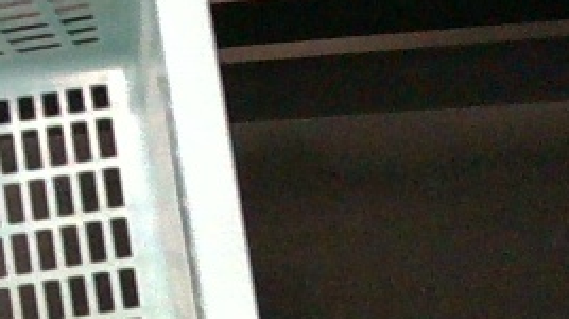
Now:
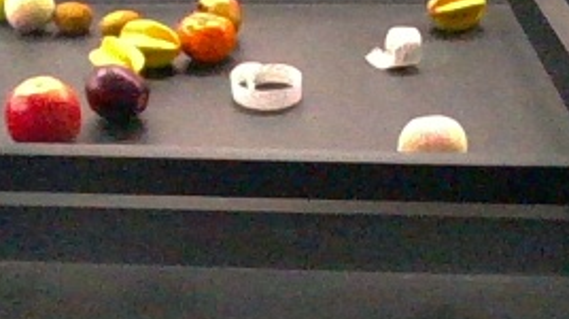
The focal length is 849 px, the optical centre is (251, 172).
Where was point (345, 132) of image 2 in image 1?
out of view
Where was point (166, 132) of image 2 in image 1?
out of view
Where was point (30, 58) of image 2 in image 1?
out of view
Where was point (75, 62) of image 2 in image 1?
out of view
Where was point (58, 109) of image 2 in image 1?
out of view
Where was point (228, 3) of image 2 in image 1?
out of view
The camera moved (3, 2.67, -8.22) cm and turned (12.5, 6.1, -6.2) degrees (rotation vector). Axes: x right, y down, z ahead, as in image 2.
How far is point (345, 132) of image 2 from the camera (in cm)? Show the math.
Match in image 1: out of view, so can't triangulate
Depth ≈ 107.7 cm
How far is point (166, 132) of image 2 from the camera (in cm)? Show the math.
Match in image 1: out of view, so can't triangulate
Depth ≈ 109.5 cm
